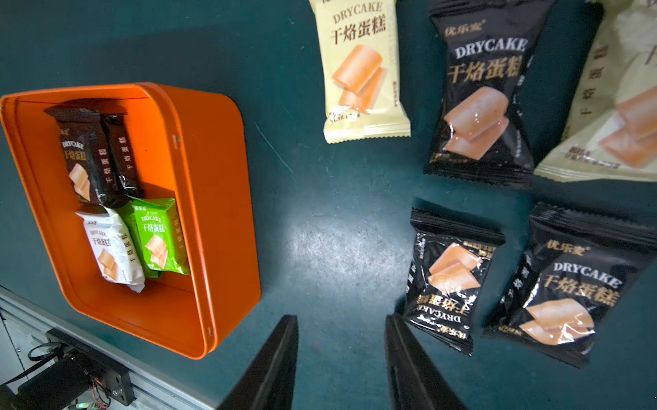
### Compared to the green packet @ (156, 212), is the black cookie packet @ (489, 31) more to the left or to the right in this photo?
right

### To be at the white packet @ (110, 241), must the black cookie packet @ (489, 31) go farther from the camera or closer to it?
farther

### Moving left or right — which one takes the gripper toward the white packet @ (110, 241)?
left

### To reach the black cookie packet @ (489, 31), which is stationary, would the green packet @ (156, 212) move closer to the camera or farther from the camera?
closer

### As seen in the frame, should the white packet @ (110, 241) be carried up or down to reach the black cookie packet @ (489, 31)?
up

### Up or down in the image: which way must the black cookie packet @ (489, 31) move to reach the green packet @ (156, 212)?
down

